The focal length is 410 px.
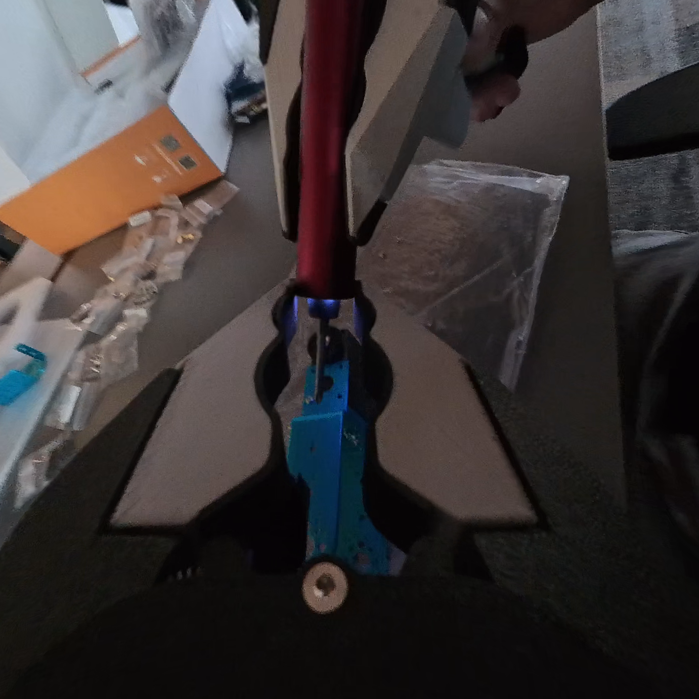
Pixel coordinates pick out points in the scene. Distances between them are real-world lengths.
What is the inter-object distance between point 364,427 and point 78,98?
72.8 centimetres

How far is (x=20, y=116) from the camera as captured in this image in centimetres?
49.5

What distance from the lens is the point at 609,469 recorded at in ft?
0.581

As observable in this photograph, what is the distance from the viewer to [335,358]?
7.75 inches

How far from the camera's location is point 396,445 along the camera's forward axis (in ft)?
0.253

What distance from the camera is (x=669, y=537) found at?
0.268 meters

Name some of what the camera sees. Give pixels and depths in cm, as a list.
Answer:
- red screwdriver [326,101]: 11.5 cm
- blue metal bracket [318,458]: 17.0 cm

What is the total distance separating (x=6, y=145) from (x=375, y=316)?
0.620 m

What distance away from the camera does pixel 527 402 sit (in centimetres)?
20.1

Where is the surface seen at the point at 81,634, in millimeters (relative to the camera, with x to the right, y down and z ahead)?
(-31, 33, 48)

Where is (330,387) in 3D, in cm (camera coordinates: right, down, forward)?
(-1.0, 1.7, 19.2)

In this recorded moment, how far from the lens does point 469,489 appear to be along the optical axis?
0.071 metres

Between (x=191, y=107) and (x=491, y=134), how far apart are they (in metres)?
0.300

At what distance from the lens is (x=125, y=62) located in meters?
0.588
